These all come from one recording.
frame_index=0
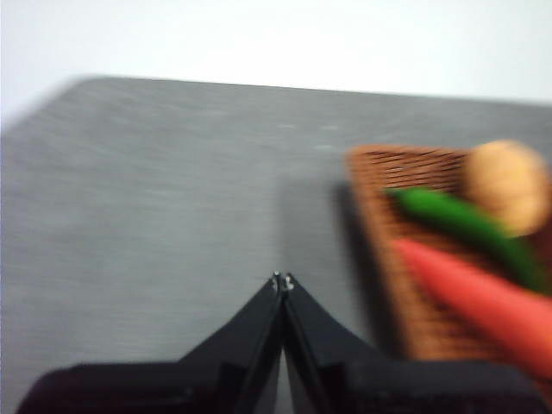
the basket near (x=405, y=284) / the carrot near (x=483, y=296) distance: 7.1 centimeters
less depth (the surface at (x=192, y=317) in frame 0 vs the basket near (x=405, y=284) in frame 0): The basket near (x=405, y=284) in frame 0
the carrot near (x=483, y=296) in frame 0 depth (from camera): 26.1 centimeters
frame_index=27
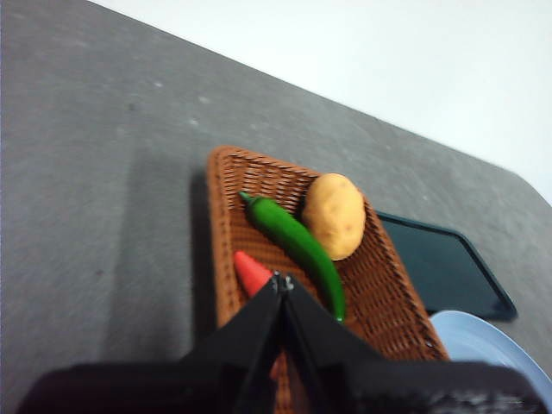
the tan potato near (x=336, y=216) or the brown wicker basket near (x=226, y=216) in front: The brown wicker basket
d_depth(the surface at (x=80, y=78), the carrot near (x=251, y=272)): 14.0 centimeters
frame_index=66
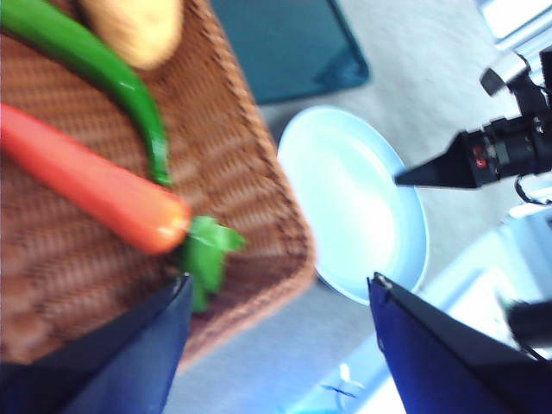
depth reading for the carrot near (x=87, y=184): 22.8 centimeters
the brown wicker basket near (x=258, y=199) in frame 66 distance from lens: 29.1 centimeters
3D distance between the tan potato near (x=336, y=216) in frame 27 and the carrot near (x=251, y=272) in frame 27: 10.8 centimeters
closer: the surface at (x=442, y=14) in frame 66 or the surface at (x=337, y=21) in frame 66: The surface at (x=337, y=21) in frame 66
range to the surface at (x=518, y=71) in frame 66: 36.0 centimeters
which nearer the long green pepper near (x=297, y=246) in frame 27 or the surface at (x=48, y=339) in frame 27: The surface at (x=48, y=339) in frame 27
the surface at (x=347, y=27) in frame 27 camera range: 75.0 centimeters
